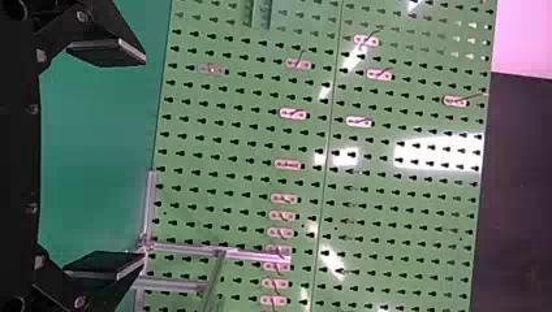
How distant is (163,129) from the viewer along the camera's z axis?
0.80m

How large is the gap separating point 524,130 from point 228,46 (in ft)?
3.38

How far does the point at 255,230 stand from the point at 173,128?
1.245 ft

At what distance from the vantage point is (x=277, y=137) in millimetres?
824

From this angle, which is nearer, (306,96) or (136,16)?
(136,16)

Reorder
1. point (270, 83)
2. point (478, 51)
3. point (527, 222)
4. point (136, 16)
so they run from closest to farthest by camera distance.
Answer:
point (136, 16) → point (270, 83) → point (478, 51) → point (527, 222)

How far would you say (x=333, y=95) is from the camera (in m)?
0.84

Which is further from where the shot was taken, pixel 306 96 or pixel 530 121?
pixel 530 121

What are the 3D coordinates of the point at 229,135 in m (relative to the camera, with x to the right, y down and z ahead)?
(-0.132, -0.064, 0.813)

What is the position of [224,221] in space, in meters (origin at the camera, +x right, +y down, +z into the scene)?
(-0.146, 0.183, 0.809)

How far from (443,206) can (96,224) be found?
3.021 feet

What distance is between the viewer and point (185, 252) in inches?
30.76

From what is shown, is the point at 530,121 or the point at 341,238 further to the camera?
the point at 530,121

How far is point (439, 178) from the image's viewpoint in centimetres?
85.9

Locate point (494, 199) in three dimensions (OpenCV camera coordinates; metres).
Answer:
(0.743, 0.141, 0.945)

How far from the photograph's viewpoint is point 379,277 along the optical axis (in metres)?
0.84

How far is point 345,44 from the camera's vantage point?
844 mm

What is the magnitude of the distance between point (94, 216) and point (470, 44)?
3.689 feet

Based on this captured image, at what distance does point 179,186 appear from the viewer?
0.81 m

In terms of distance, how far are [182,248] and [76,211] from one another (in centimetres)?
35.9

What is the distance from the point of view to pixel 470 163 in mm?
866

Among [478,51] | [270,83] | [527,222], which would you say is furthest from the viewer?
[527,222]

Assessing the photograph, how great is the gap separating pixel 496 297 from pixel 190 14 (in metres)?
1.34
